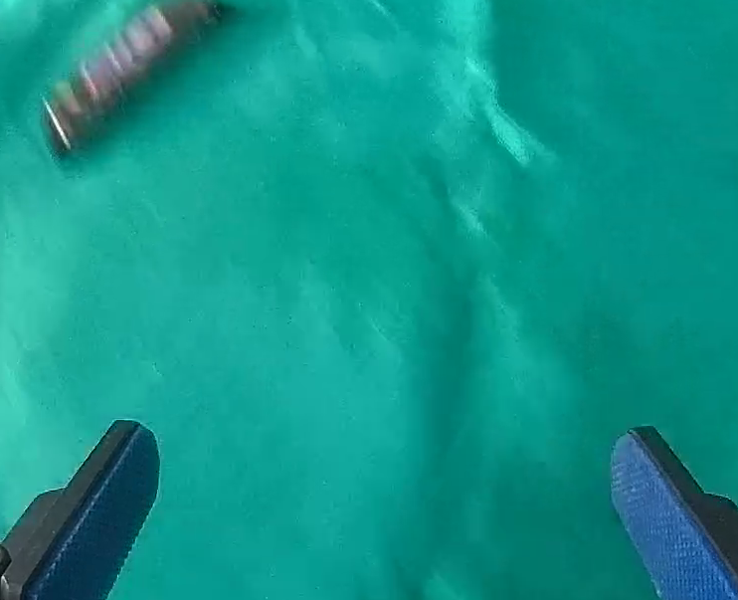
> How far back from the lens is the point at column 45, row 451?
approx. 6.4 inches
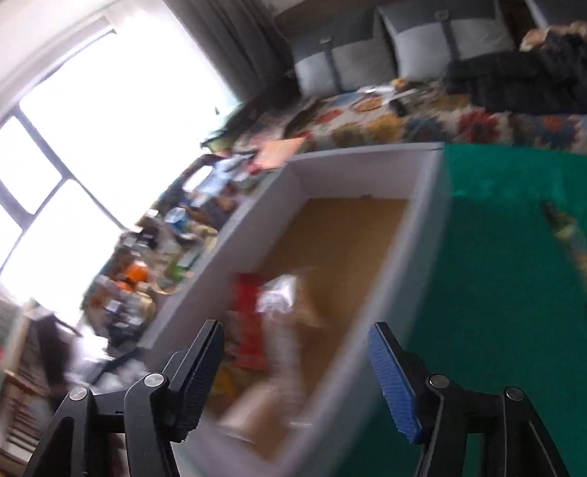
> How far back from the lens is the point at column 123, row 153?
approx. 79.2 inches
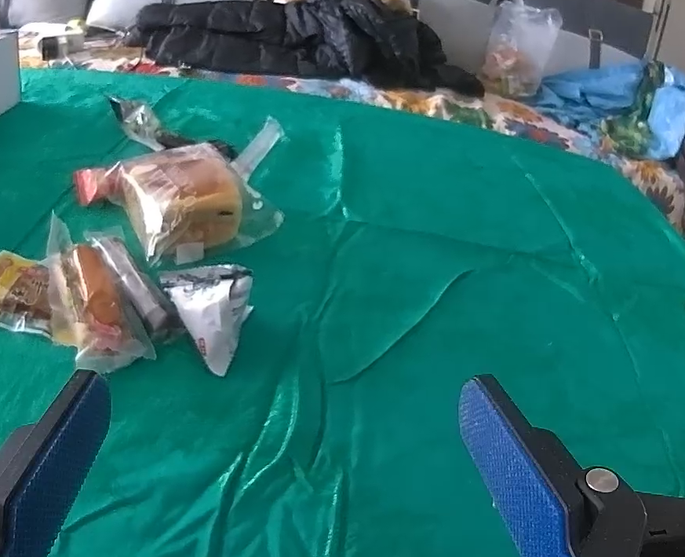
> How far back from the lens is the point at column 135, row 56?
approx. 38.3 inches
